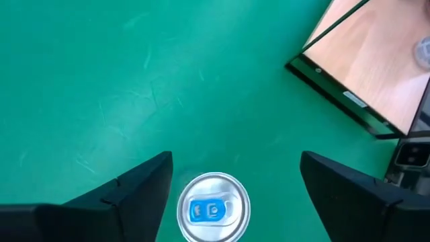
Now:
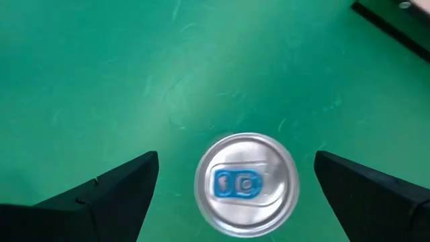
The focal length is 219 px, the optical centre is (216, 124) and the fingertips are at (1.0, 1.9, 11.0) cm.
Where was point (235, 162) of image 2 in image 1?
[205, 194]
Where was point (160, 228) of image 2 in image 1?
out of view
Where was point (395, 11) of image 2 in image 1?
[313, 72]
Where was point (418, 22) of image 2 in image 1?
[328, 81]
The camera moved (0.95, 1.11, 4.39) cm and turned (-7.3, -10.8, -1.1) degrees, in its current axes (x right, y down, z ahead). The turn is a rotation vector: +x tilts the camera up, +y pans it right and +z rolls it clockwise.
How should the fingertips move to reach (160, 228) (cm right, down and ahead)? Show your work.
Match in image 1: out of view, so can't triangulate
Estimated depth ≈ 23.5 cm
Right of the camera ≈ -6.1 cm
Down from the camera ≈ 11.4 cm
From the fingertips = (right, down, depth) − fingertips = (-6.1, 11.4, 23.5) − (1.0, 1.9, 11.0) = (-7.1, 9.5, 12.5) cm
Between the fingers? no
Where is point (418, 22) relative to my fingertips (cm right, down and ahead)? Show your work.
Match in image 1: (328, 81)
Lens distortion: small
Corrected for the turn = (328, 81) rotated by (7.3, 10.8, 1.1) degrees = (393, 46)
Parallax in x = 393 − 418 = -25 px
Pixels from centre = 393 − 216 = 177 px
Depth = (focal length × move right − pixels from centre × move ahead) / parallax = (219 × 0.95 − 177 × 4.39) / (-25) = (208.05 − 777.03) / (-25) = -568.98 / (-25) = 22.8 cm
Right of the camera ≈ 21.3 cm
Down from the camera ≈ -10.7 cm
From the fingertips = (right, down, depth) − fingertips = (21.3, -10.7, 22.8) − (1.0, 1.9, 11.0) = (20.3, -12.6, 11.8) cm
Between the fingers? no
